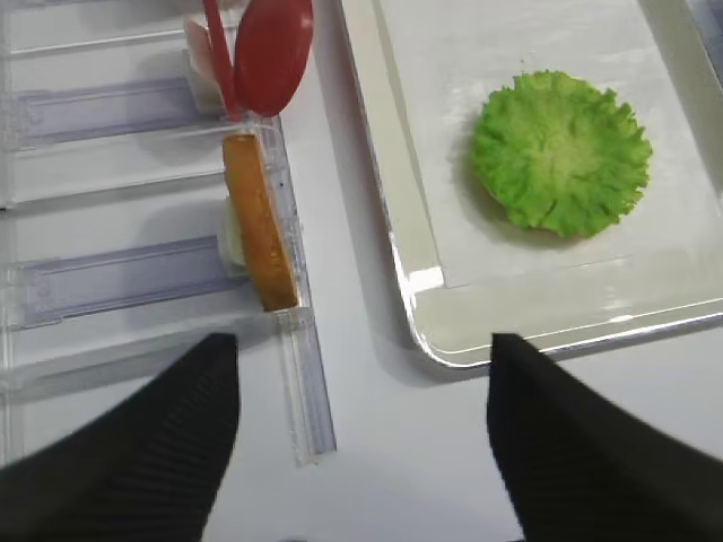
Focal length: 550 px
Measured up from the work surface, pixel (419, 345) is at 0.7 inches.
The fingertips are 8.7 inches off the work surface.
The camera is 13.6 inches above the work surface.
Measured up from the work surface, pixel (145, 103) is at 0.0 inches.
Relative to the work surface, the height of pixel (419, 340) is 0.8 inches.
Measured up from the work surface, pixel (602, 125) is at 0.9 inches.
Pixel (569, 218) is 0.8 inches above the work surface.
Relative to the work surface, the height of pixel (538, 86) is 1.0 inches.
